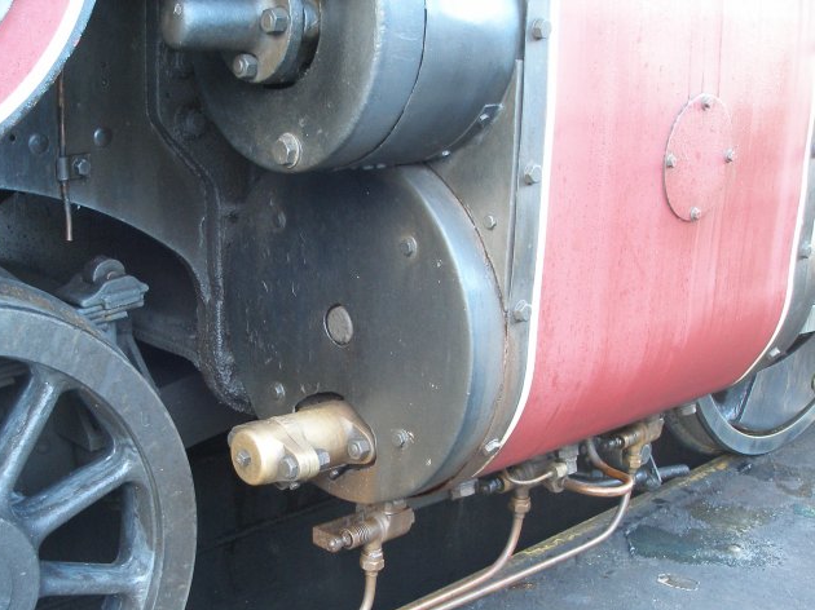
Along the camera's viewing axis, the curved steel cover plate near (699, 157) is 128.2 inches out.
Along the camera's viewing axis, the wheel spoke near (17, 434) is 112.7 inches out.
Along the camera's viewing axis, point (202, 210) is 129.9 inches out.
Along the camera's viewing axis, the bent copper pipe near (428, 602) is 135.1 inches out.
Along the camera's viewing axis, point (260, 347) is 131.2 inches out.
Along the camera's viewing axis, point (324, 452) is 123.5 inches out.
